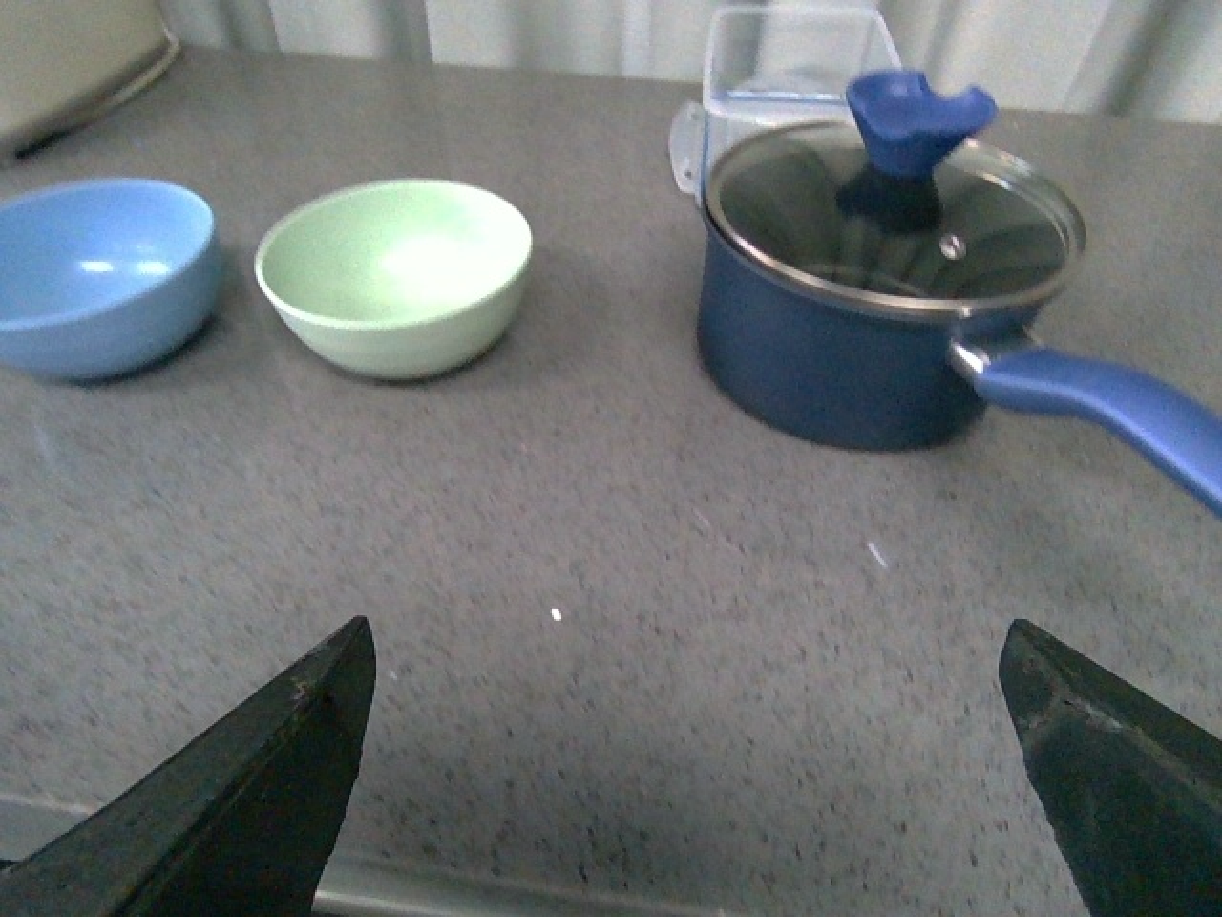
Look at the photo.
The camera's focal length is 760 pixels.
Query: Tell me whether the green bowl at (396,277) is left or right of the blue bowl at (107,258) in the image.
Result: Right.
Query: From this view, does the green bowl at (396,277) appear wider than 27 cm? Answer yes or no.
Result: No.
